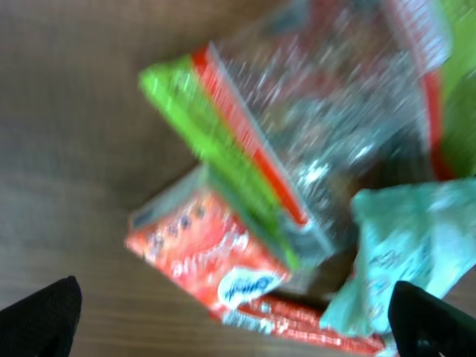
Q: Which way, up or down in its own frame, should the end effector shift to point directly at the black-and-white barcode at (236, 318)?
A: down
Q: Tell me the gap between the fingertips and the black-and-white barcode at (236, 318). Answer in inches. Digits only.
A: 5.1
